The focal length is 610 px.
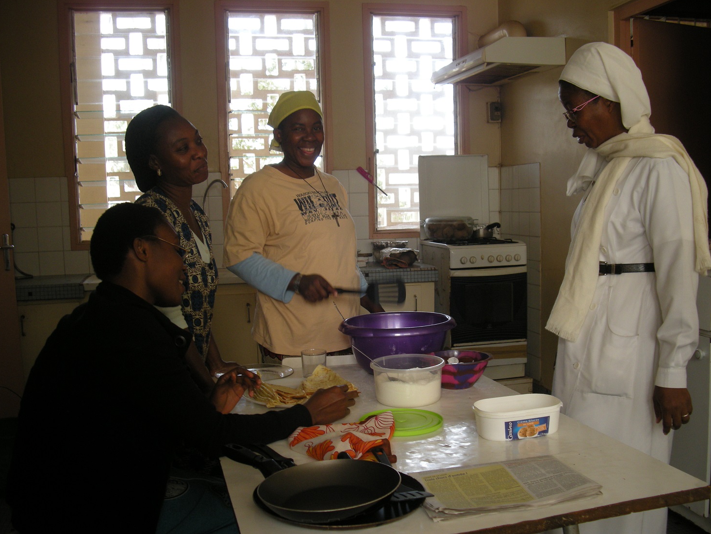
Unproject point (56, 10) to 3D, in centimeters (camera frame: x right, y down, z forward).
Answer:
(-197, -168, 401)

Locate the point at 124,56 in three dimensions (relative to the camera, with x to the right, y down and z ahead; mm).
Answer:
(-1570, -1431, 4152)

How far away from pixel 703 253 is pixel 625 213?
9.0 inches

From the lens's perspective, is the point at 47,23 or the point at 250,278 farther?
the point at 47,23

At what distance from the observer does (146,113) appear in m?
2.04

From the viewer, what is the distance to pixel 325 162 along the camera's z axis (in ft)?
14.4

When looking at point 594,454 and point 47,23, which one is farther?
point 47,23

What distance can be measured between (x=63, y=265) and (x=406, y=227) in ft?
7.95

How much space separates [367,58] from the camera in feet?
14.4

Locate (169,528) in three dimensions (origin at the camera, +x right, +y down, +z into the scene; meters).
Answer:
(-0.45, 0.63, 1.46)

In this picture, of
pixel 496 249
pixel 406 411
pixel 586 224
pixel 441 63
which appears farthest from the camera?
pixel 441 63

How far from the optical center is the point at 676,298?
1.61 m

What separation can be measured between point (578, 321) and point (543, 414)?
0.59 metres

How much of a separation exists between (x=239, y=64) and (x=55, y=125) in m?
1.30

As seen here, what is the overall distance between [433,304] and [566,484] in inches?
114

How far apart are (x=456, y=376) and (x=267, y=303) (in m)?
0.87

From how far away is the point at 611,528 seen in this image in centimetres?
170

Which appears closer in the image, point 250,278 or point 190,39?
point 250,278

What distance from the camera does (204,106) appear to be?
165 inches

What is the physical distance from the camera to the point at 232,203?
7.56ft

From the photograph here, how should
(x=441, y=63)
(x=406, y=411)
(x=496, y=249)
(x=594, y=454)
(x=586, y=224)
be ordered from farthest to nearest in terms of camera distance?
1. (x=441, y=63)
2. (x=496, y=249)
3. (x=586, y=224)
4. (x=406, y=411)
5. (x=594, y=454)

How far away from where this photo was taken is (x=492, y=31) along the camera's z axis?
4.16 metres

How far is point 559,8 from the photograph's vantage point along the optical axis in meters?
3.83
